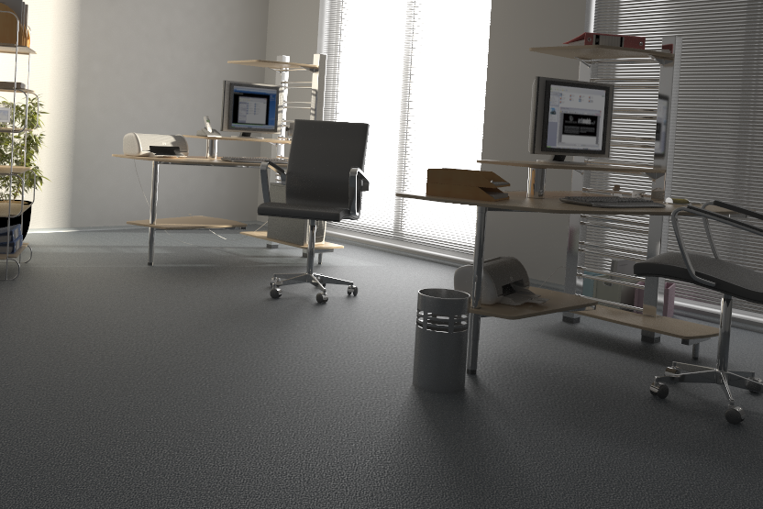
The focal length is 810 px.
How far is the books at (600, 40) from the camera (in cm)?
416.3
